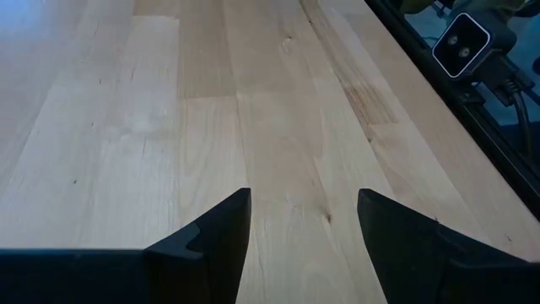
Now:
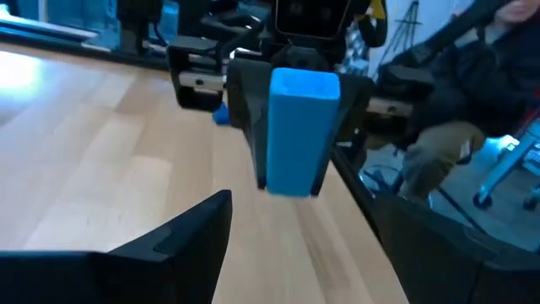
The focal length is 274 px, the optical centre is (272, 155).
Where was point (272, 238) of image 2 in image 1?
[301, 81]
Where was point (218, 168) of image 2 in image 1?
[232, 20]
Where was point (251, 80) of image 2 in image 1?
out of view
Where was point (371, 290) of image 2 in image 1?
[418, 122]
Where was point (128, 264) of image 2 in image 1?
on the gripper
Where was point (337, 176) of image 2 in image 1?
[374, 18]
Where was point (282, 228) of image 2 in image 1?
[311, 71]
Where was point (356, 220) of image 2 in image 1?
[398, 59]
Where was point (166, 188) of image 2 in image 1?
[177, 44]
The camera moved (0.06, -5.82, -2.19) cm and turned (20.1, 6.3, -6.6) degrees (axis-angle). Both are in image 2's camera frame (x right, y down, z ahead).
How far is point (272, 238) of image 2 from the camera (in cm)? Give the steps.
Same point in image 1: (301, 81)
Lens distortion: small
With the camera's turn undone = (301, 81) rotated by (-20.1, -6.3, 6.6) degrees = (273, 181)
Disparity in y = 181 - 238 = -57 px
Pixels from centre = 181 - 155 = 26 px
Depth = (focal length * move down - pixels from centre * move ahead) / disparity = (274 * (-5.82) - 26 * (-2.19)) / (-57) = (-1594.68 - (-56.94)) / (-57) = -1537.74 / (-57) = 27.0 cm
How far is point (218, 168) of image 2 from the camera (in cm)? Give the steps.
Same point in image 1: (232, 20)
Lens distortion: small
With the camera's turn undone = (232, 20) rotated by (-20.1, -6.3, 6.6) degrees = (215, 119)
Disparity in y = 119 - 168 = -49 px
Pixels from centre = 119 - 155 = -36 px
Depth = (focal length * move down - pixels from centre * move ahead) / disparity = (274 * (-5.82) - (-36) * (-2.19)) / (-49) = (-1594.68 - 78.84) / (-49) = -1673.52 / (-49) = 34.2 cm
